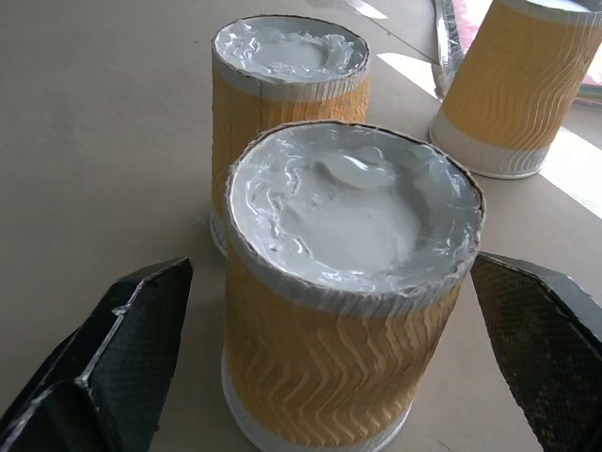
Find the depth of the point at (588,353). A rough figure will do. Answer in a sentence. The camera is separated from the point at (588,353) by 6 cm.
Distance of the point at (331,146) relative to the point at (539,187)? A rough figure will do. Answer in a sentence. From the point at (539,187) to the point at (331,146) it is 18 cm.
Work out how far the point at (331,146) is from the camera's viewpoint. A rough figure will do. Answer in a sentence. The range from the camera to the point at (331,146) is 9 cm.
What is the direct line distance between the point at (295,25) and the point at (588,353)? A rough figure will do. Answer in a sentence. As the crow flies, the point at (295,25) to the point at (588,353) is 14 cm.
